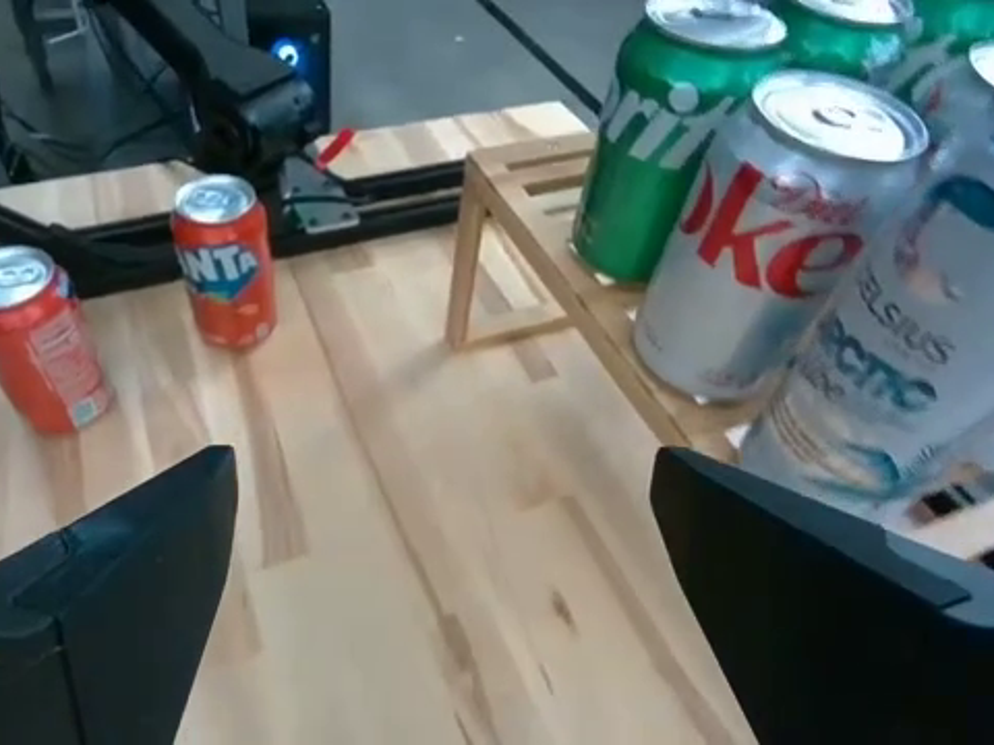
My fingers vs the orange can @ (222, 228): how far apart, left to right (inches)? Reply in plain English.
Roughly 5.0 in to the left for the orange can @ (222, 228).
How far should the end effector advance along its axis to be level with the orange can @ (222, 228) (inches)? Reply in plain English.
13.7 in more.
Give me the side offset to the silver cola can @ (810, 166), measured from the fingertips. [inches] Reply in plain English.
4.7 in to the right, roughly.
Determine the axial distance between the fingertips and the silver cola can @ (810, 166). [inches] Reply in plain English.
Roughly 4.9 in.
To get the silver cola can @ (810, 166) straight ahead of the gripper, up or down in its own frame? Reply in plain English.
In the gripper frame, the vertical direction toward the silver cola can @ (810, 166) is up.
